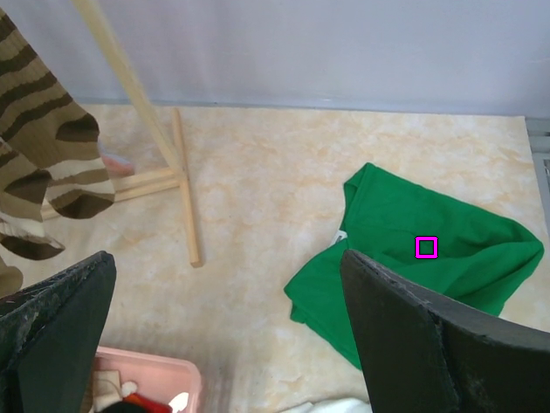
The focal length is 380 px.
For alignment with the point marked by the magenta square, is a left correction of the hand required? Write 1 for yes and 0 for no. 0
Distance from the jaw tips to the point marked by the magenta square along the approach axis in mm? 176 millimeters
